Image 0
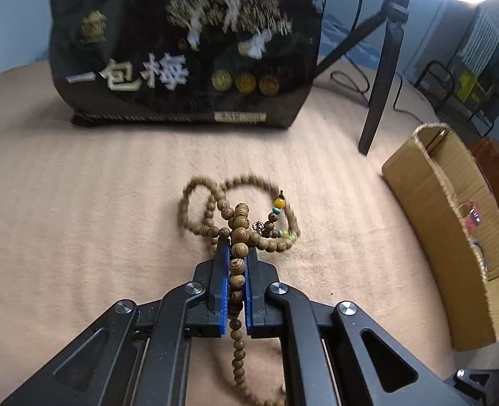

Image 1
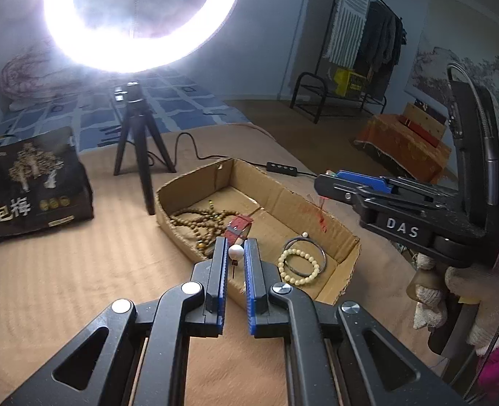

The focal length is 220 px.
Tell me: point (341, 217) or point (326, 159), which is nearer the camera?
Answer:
Should be point (341, 217).
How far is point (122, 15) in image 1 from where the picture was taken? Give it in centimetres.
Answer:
Roughly 17.1 cm from the viewpoint.
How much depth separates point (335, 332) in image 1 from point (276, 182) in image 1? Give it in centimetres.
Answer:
29.0 cm more distance.
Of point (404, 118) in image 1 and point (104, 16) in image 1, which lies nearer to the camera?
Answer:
Point (104, 16) in image 1, it seems.
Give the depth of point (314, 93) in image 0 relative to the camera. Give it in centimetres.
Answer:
27.2 cm.
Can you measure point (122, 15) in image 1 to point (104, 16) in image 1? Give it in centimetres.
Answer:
Close to 2.5 cm.
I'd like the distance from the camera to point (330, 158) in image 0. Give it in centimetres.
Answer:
21.3 cm, roughly.
